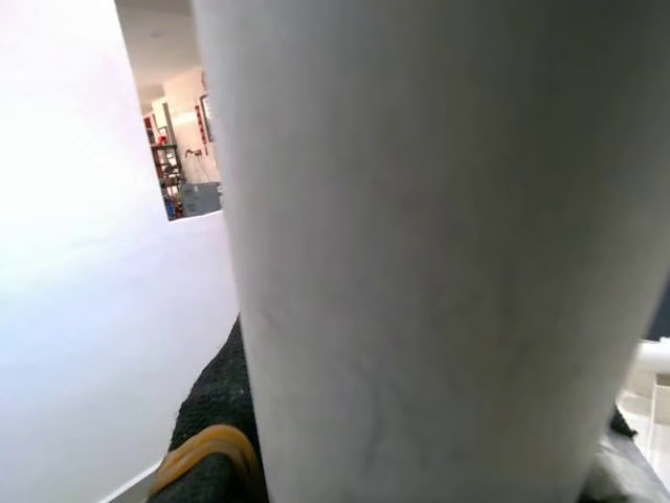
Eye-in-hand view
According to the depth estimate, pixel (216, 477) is 61 mm from the camera.
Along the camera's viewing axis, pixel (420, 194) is 46 mm out.
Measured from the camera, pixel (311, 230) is 50 mm away.
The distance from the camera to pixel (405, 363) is 53 mm.
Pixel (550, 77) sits 41 mm from the camera.
